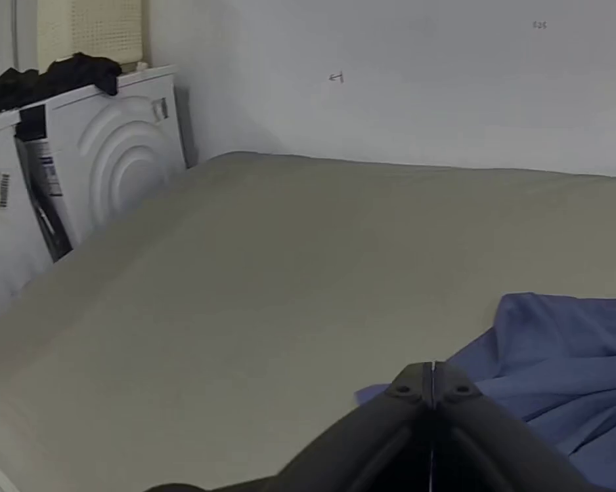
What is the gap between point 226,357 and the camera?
492mm

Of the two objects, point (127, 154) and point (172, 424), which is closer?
point (172, 424)

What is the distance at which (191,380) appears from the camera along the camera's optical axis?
0.46 metres

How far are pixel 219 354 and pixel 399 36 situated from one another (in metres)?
1.00

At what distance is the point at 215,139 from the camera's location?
1427 mm

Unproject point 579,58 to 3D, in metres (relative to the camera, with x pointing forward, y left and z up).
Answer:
(0.794, -0.771, 0.571)

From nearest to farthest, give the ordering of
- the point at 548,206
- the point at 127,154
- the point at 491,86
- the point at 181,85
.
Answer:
the point at 548,206, the point at 491,86, the point at 127,154, the point at 181,85

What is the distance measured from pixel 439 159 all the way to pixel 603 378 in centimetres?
94.3

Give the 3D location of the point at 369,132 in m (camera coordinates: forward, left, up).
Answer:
(1.180, -0.191, 0.375)

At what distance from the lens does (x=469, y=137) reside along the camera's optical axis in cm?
105.7

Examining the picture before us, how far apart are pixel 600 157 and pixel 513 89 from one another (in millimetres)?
381

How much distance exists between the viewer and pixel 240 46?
120.8 cm

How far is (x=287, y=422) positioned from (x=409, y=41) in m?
1.06

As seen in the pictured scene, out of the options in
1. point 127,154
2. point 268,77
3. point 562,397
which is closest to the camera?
point 562,397

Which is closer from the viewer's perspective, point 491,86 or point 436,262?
point 436,262

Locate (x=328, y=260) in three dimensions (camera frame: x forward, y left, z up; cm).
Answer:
(65.8, -3.5, -2.6)

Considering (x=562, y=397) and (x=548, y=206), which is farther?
(x=548, y=206)

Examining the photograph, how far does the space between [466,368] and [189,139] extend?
4.578ft

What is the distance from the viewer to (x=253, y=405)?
16.54 inches

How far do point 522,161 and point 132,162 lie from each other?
4.106ft

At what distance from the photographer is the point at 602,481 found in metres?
0.23

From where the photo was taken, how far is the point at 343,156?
4.131ft

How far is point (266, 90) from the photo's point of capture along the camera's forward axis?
4.099 ft
